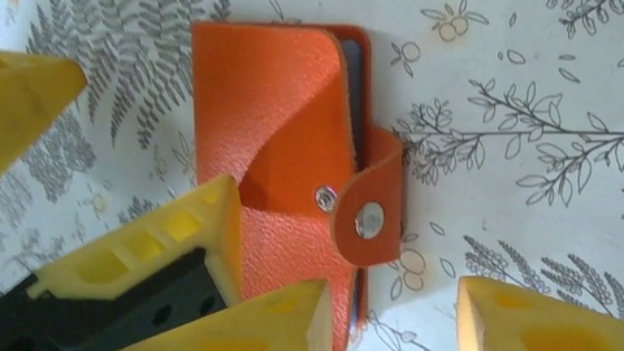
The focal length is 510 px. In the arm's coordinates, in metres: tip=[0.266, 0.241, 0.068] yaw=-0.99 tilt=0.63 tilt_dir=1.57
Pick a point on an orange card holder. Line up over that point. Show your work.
Orange card holder: at (285, 125)
Spot straight below the gripper: (497, 217)
Gap right in the picture ~ -0.061 m
Gap up in the picture ~ 0.024 m
Picture right, in the arm's axes = (cos(yaw), sin(yaw)) = (cos(-0.99), sin(-0.99)) = (0.549, -0.836)
Picture up, in the arm's axes = (-sin(yaw), cos(yaw)) = (0.836, 0.549)
Move = gap right * picture right + gap up * picture up = -0.061 * (0.549, -0.836) + 0.024 * (0.836, 0.549) = (-0.013, 0.064) m
New position = tip + move = (0.266, 0.241) + (-0.013, 0.064) = (0.253, 0.305) m
Distance to move = sqrt((-0.013)**2 + 0.064**2) = 0.065 m
Lined up to begin with (within 0.02 m)? 0.065 >= 0.02, so no
